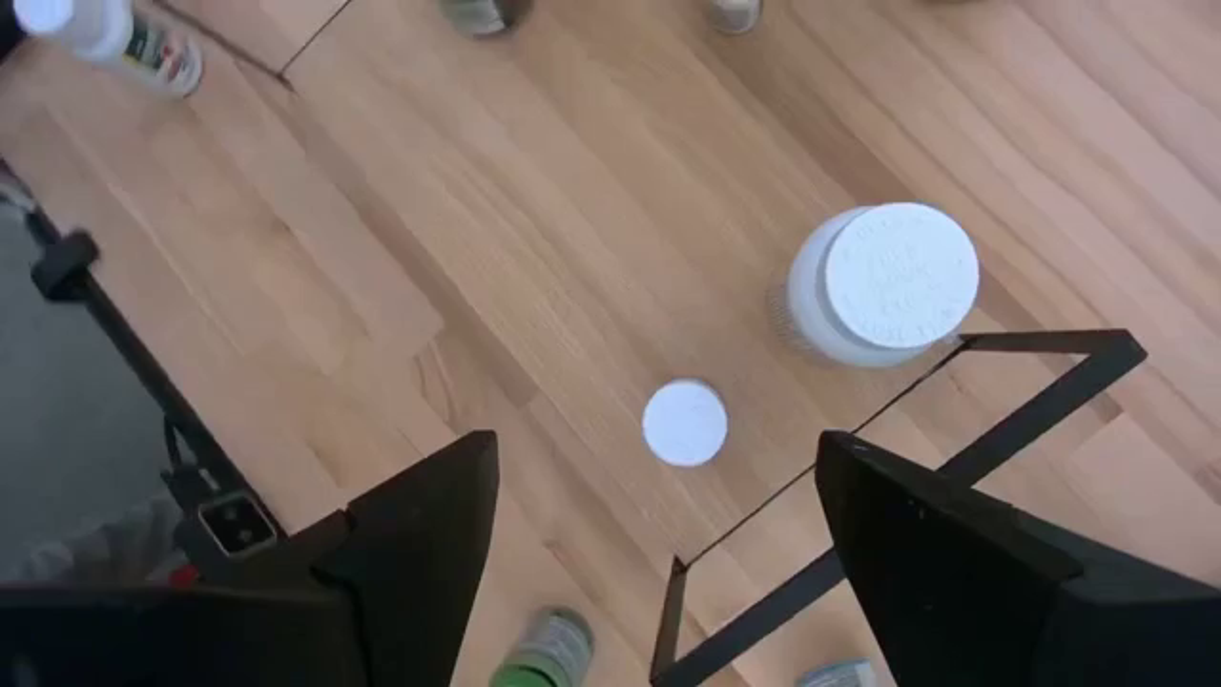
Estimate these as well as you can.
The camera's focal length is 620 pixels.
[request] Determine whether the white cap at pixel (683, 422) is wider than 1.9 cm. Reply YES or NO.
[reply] YES.
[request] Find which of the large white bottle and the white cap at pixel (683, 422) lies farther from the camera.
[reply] The large white bottle.
